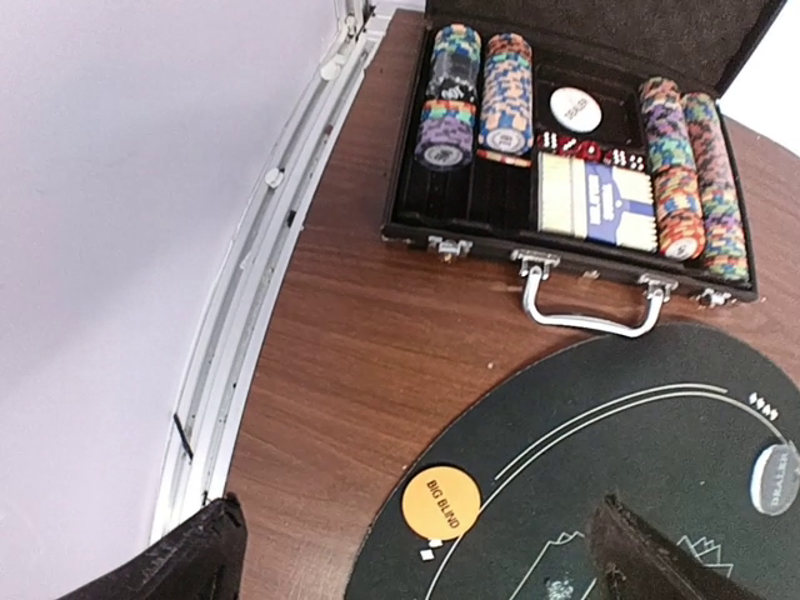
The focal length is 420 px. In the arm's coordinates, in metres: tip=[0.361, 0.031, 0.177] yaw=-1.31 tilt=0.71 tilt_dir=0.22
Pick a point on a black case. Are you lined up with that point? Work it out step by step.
Black case: pixel (601, 46)
Spot straight below the gripper: (410, 466)
Offset right in the image: about 0.170 m
Offset up in the image: about 0.330 m
Image right, in the arm's axes = (cos(yaw), sin(yaw)) = (cos(-1.31), sin(-1.31)) = (0.258, -0.966)
Image up, in the arm's axes = (-sin(yaw), cos(yaw)) = (0.966, 0.258)
Move = offset right * image right + offset up * image up = 0.170 * (0.258, -0.966) + 0.330 * (0.966, 0.258) = (0.363, -0.079) m
Goal = tip + move = (0.361, 0.031) + (0.363, -0.079) = (0.724, -0.048) m
Length of the move = sqrt(0.363^2 + (-0.079)^2) = 0.371 m
Lined up (within 0.02 m)? 0.371 >= 0.02, so no
